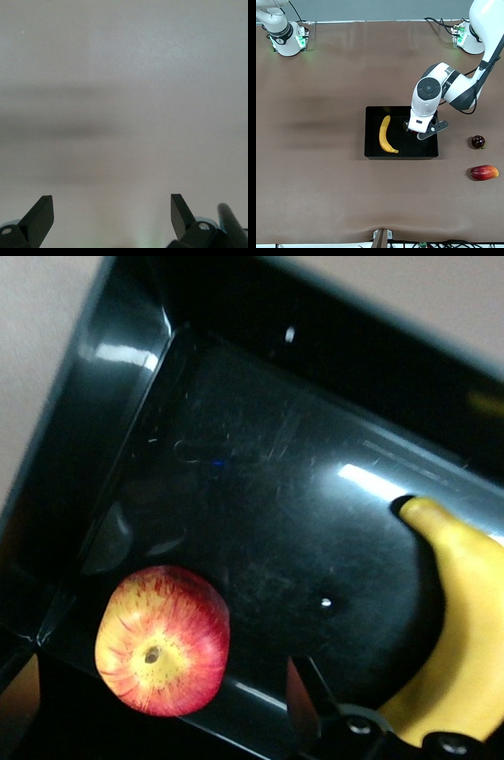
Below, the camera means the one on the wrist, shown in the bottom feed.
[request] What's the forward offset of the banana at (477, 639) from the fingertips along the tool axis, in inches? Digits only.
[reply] 2.2
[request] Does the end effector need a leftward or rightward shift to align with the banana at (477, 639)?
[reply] right
